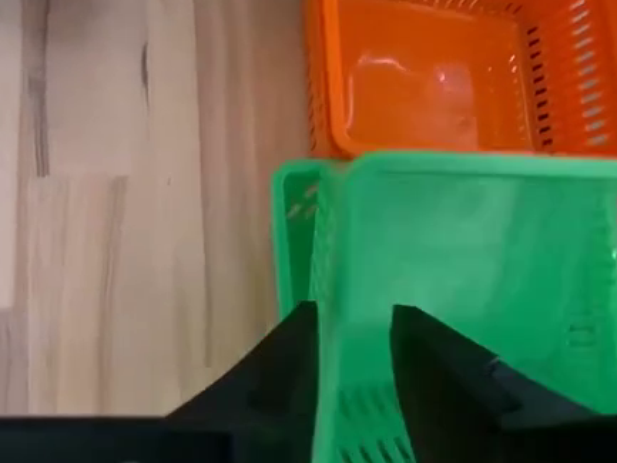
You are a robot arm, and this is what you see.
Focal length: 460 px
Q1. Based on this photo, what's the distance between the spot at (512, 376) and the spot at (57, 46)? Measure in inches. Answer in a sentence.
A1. That's roughly 8.0 in.

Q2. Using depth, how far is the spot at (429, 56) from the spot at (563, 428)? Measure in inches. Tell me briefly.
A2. approx 9.0 in

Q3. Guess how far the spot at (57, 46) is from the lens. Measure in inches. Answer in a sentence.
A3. I'd estimate 7.5 in.

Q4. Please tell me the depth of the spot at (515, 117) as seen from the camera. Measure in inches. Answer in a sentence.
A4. I'd estimate 9.8 in.

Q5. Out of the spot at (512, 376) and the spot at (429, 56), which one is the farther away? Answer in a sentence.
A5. The more distant is the spot at (429, 56).

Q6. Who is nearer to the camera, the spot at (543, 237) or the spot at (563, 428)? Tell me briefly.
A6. Should be the spot at (563, 428).

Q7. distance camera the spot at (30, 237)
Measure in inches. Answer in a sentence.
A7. That's 7.0 in.

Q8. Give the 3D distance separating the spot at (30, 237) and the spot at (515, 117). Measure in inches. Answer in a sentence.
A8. The distance is about 9.4 in.

